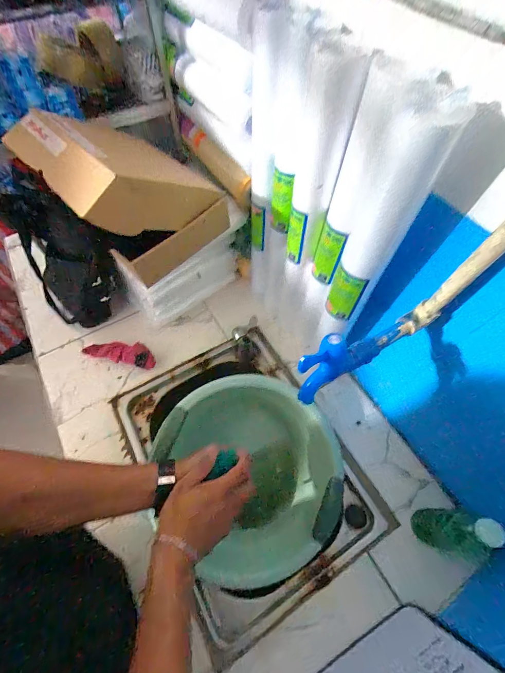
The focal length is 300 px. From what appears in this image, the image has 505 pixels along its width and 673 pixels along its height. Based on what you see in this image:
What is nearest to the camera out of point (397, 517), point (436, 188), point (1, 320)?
point (436, 188)

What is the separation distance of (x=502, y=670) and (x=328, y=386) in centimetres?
43.1

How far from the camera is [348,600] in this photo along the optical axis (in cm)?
47.6

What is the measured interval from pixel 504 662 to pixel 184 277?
738mm

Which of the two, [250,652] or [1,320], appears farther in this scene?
[1,320]

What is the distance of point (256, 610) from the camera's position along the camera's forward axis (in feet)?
1.580

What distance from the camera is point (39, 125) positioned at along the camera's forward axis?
1.523ft

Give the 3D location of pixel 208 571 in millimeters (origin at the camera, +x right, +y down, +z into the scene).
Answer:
(-77, 410, 517)

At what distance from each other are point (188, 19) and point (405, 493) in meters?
0.907

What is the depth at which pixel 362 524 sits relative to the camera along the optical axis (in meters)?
0.544

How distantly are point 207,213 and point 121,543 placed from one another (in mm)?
594

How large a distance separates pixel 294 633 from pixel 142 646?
0.281 metres

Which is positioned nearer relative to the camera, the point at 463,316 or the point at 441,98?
the point at 441,98

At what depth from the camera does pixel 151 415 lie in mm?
650

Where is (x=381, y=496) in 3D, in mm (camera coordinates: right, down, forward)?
(247, 307, 567)

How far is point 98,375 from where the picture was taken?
666 millimetres

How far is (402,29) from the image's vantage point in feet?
1.010

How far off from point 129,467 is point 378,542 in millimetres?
444

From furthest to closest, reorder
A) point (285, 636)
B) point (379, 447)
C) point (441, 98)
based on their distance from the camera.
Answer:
point (379, 447) → point (285, 636) → point (441, 98)

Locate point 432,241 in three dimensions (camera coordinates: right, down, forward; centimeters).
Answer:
(21.3, -11.2, 35.1)

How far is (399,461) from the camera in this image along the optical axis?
587 mm

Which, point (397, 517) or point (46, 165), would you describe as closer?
point (46, 165)

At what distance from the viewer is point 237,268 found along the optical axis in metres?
0.760
